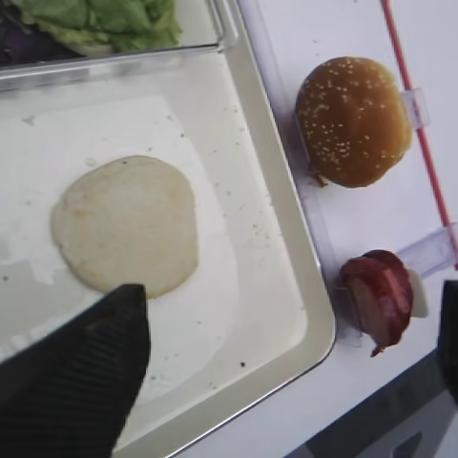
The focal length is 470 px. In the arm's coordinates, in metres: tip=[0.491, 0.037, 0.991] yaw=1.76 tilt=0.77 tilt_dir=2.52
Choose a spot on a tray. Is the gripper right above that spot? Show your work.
Tray: at (200, 116)
Spot straight below the gripper: (100, 289)
Offset right in the picture ≈ 0.061 m
Offset up in the picture ≈ 0.119 m
Picture right, in the arm's axes = (cos(yaw), sin(yaw)) = (cos(1.76), sin(1.76)) = (-0.188, 0.982)
Picture up, in the arm's axes = (-sin(yaw), cos(yaw)) = (-0.982, -0.188)
Move = offset right × picture right + offset up × picture up = 0.061 × (-0.188, 0.982) + 0.119 × (-0.982, -0.188) = (-0.128, 0.038) m
Goal = tip + move = (0.491, 0.037) + (-0.128, 0.038) = (0.363, 0.075) m
Distance to move = √((-0.128)² + 0.038²) = 0.134 m
Lined up (within 0.02 m)? 0.134 ≥ 0.02, so no
